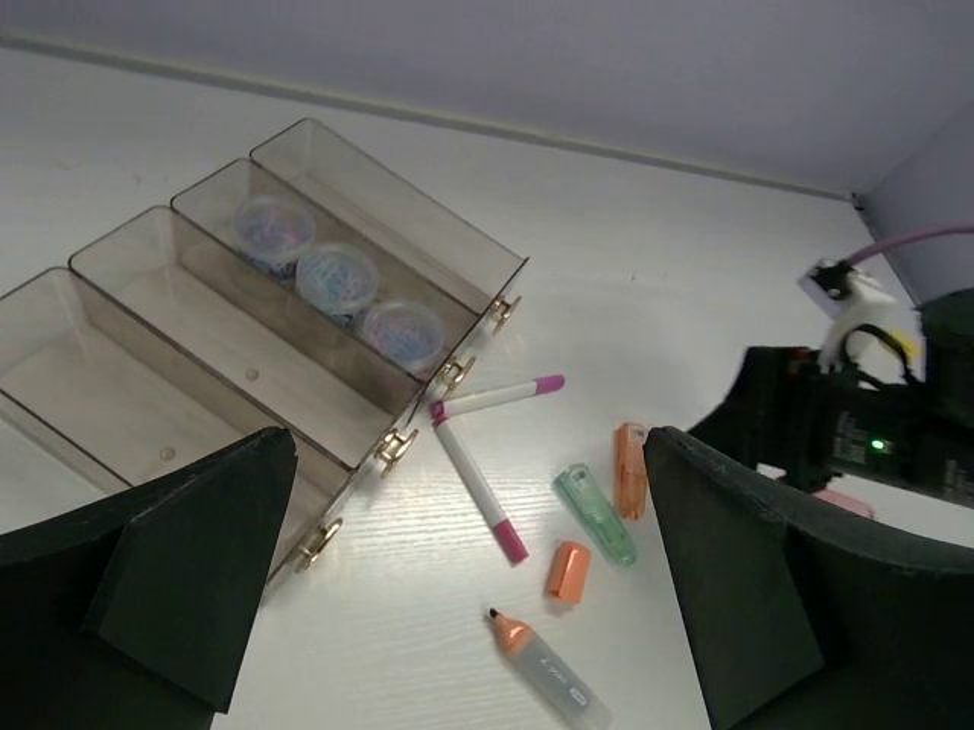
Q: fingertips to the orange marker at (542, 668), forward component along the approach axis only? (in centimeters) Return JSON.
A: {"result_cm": 1.1}
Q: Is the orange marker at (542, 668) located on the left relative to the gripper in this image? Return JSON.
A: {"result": false}
